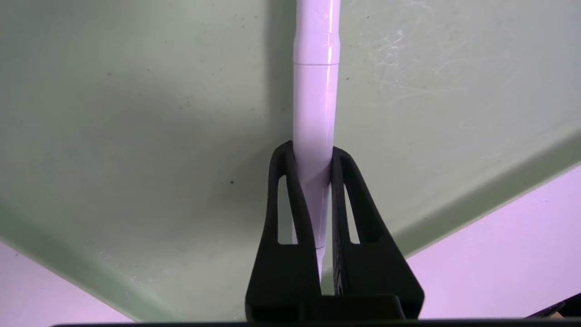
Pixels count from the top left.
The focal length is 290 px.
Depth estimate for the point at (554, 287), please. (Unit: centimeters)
I'd say 20.1 cm.
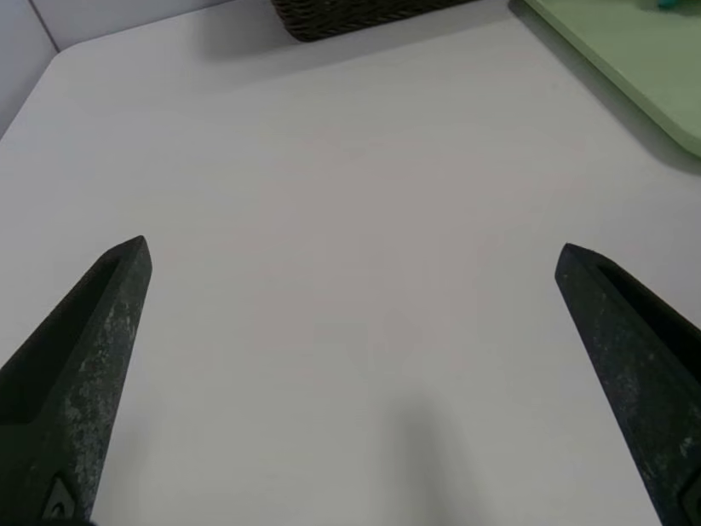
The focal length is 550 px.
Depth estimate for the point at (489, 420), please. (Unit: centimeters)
I'd say 18.9 cm.
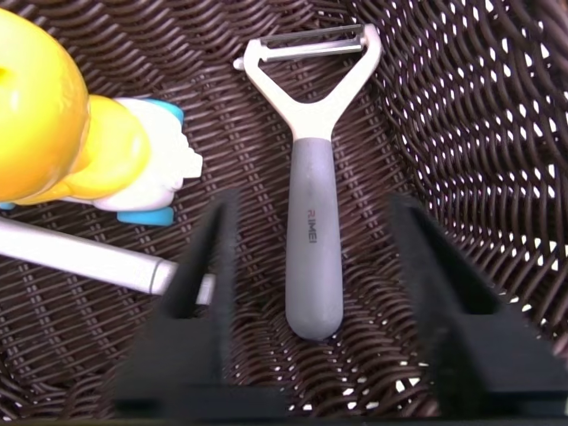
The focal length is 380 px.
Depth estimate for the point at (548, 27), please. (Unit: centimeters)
I'd say 11.5 cm.
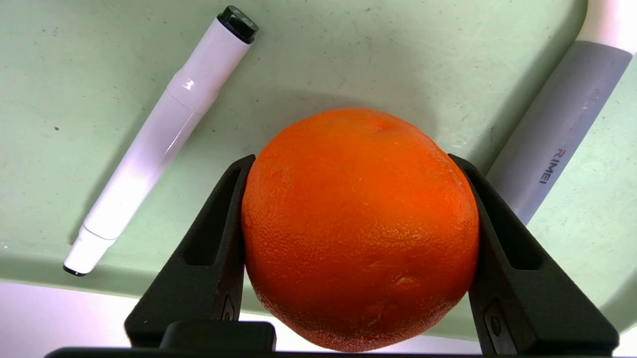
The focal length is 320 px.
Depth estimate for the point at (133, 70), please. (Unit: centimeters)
I'd say 12.5 cm.
